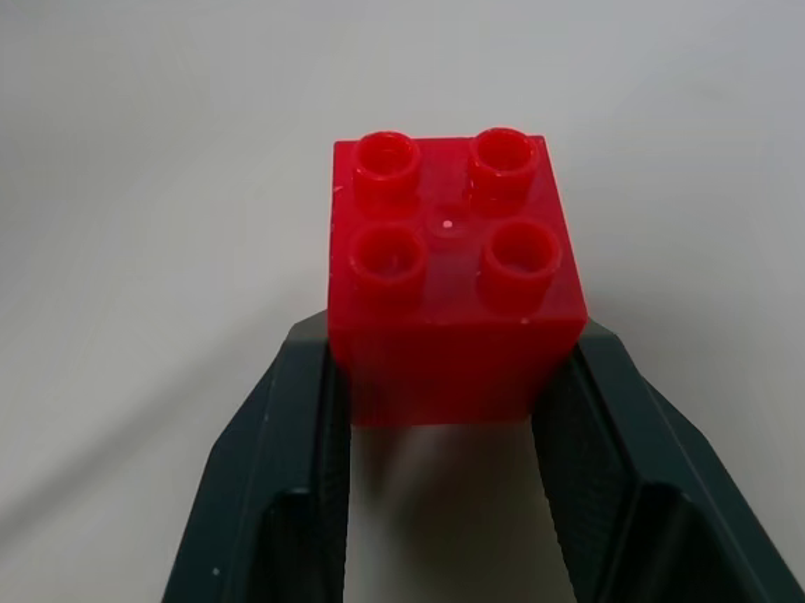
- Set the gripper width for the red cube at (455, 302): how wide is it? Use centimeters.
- 3.1 centimeters.
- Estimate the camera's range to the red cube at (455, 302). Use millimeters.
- 68 millimeters.
